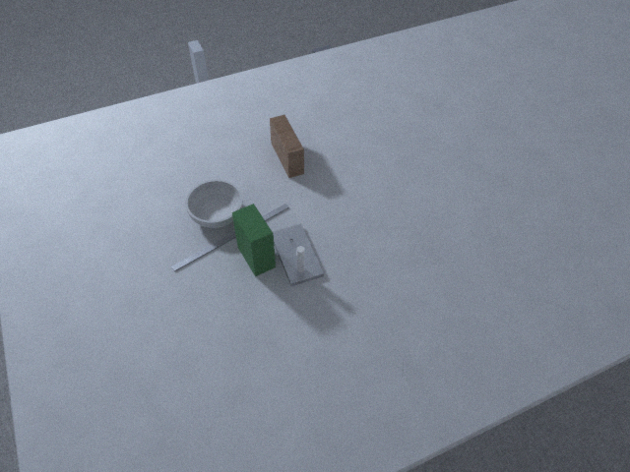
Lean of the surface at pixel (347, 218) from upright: 90°
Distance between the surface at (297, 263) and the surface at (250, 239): 0.101 m
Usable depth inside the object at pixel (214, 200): 0.037 m
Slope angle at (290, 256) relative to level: 0°
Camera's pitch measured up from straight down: 37°
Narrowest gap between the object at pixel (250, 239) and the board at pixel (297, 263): 0.012 m
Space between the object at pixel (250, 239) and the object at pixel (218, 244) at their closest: 0.022 m
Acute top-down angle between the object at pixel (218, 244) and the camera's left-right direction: 37°
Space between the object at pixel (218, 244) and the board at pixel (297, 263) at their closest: 0.034 m
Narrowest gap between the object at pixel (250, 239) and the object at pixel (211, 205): 0.038 m
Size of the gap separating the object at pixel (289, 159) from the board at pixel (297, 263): 0.126 m
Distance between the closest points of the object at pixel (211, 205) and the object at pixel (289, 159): 0.112 m
